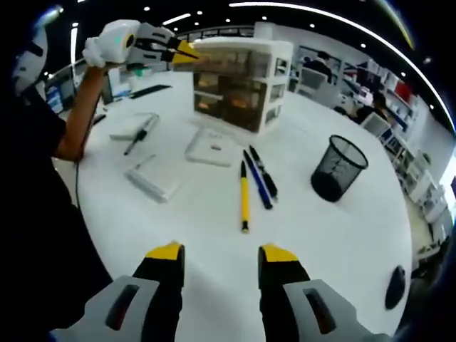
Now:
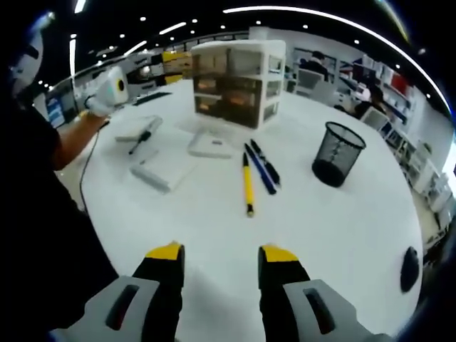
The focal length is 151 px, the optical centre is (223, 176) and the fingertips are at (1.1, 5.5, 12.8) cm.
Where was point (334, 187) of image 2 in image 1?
[332, 203]
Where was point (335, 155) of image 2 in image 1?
[335, 167]
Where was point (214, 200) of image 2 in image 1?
[209, 213]
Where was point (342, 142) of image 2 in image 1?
[344, 160]
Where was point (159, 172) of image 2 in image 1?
[155, 179]
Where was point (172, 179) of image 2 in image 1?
[168, 188]
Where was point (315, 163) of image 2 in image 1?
[315, 175]
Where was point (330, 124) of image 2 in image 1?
[333, 137]
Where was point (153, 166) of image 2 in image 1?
[149, 172]
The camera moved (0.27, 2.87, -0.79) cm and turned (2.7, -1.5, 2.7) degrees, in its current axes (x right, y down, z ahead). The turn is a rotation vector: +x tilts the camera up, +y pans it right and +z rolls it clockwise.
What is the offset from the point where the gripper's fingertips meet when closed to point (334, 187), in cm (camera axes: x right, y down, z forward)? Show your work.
Match in image 1: (332, 203)
Lens distortion: too large to triangulate
Estimated depth ≈ 23.2 cm
Right of the camera ≈ 21.1 cm
Down from the camera ≈ 2.2 cm
Offset = (right, down, depth) − fingertips = (21.1, 2.2, 23.2) − (1.1, 5.5, 12.8) = (20.0, -3.3, 10.4) cm
Would closing now pinch that exact spot? no
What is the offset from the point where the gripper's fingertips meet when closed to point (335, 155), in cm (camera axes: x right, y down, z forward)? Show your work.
Match in image 1: (335, 167)
Lens distortion: too large to triangulate
Estimated depth ≈ 20.2 cm
Right of the camera ≈ 18.7 cm
Down from the camera ≈ -3.5 cm
Offset = (right, down, depth) − fingertips = (18.7, -3.5, 20.2) − (1.1, 5.5, 12.8) = (17.6, -9.0, 7.4) cm
Would closing now pinch that exact spot? no
